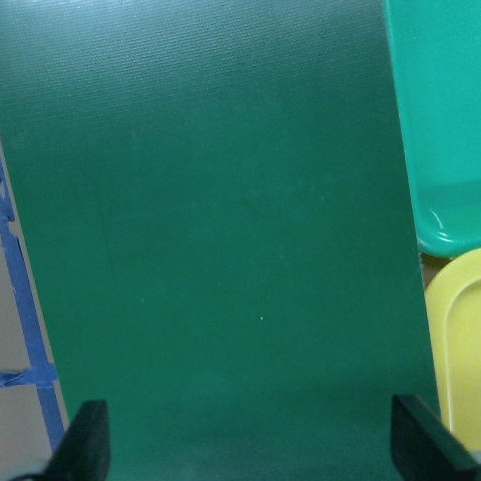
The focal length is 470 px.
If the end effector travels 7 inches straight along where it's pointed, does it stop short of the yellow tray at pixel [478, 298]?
No.
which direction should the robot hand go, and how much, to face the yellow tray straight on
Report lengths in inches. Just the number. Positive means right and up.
[5.1, 0.7]
